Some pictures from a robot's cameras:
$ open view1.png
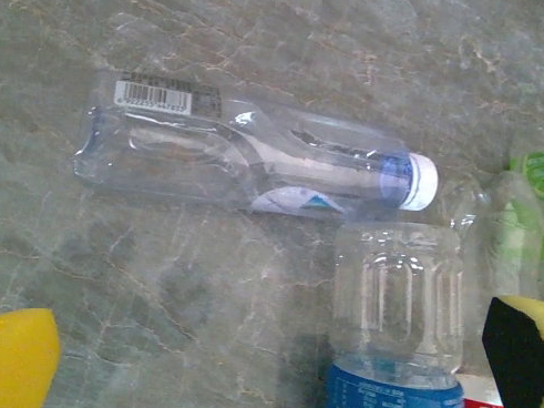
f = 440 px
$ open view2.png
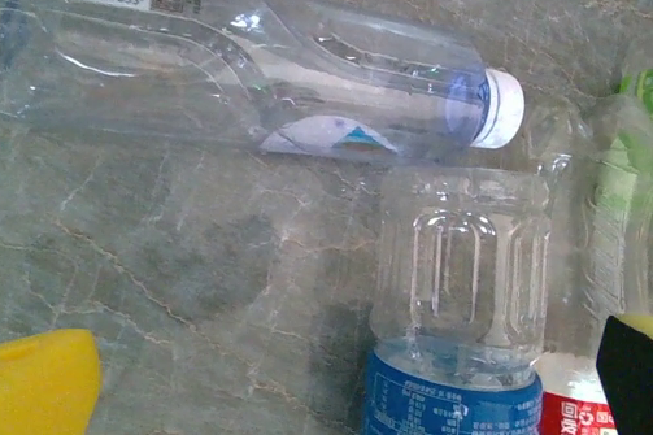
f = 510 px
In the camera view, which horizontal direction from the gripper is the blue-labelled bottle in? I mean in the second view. right
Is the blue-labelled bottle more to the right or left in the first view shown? right
